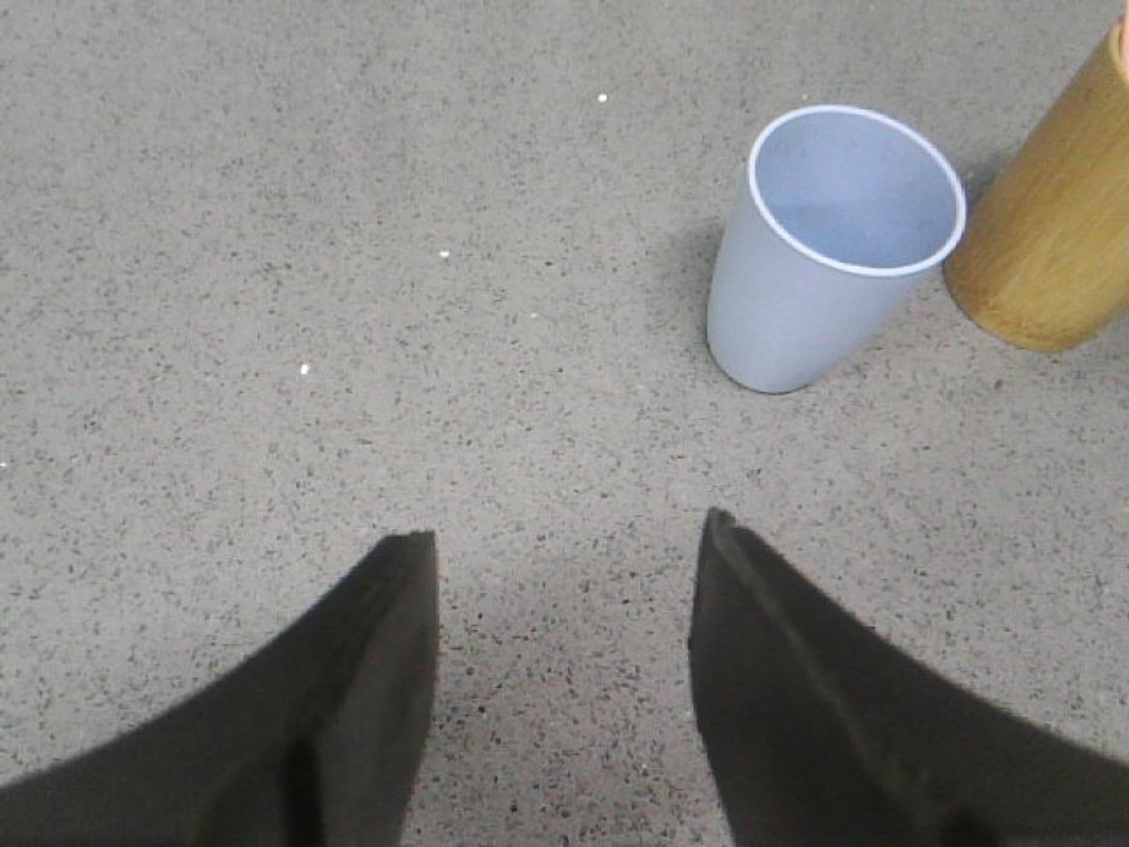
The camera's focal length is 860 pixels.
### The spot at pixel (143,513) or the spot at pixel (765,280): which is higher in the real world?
spot at pixel (765,280)

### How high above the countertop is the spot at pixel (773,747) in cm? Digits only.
23.0

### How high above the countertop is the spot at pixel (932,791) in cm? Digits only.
25.8

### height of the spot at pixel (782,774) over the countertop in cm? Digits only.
23.1

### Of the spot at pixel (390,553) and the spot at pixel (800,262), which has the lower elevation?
spot at pixel (800,262)

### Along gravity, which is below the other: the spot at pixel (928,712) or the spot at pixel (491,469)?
spot at pixel (491,469)

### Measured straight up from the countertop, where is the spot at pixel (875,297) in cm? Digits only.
9.3

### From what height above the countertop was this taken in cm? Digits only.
32.2

